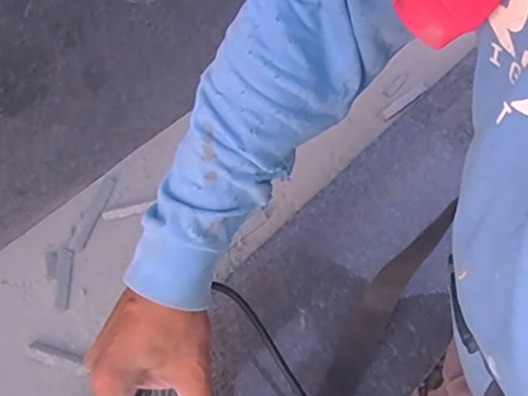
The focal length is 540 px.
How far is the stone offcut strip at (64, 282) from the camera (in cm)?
58.7
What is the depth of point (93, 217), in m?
0.622
